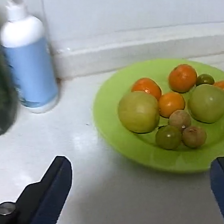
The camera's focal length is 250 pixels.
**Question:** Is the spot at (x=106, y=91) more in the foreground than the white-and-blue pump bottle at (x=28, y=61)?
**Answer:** no

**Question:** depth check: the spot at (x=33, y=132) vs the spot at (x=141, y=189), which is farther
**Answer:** the spot at (x=33, y=132)

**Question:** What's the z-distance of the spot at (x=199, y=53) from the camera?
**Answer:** roughly 433 millimeters

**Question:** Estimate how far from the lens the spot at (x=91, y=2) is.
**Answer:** roughly 351 millimeters

